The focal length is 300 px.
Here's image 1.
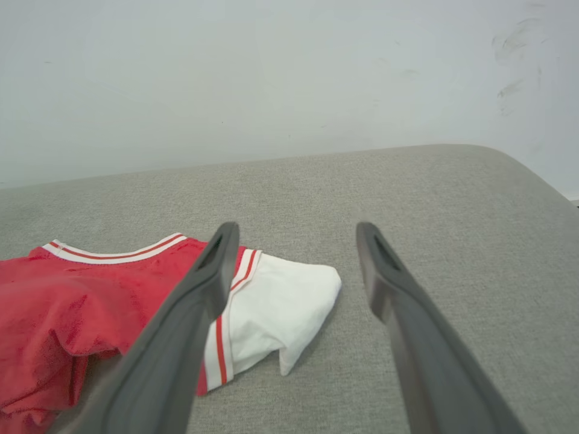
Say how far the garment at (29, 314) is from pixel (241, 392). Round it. 14 cm
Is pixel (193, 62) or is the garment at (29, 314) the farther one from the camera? pixel (193, 62)
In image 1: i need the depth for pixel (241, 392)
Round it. 20 cm
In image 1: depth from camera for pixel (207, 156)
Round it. 62 cm
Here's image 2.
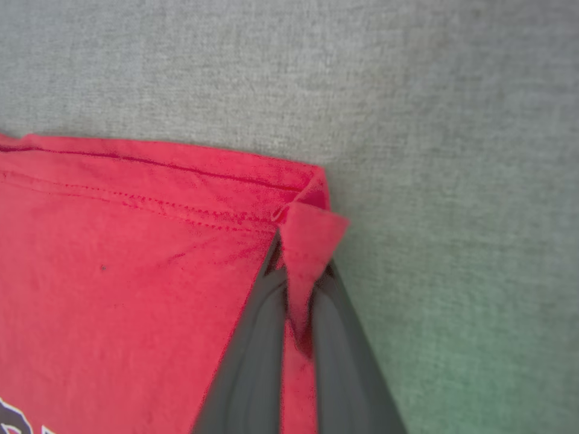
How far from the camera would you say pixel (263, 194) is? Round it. 10 cm
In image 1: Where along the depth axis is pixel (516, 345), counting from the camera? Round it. 21 cm
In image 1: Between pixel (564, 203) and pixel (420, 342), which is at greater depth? pixel (564, 203)
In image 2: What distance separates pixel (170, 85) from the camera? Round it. 10 cm
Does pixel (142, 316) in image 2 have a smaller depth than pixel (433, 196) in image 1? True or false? true
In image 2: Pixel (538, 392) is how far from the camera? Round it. 8 cm
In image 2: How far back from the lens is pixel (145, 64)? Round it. 10 cm
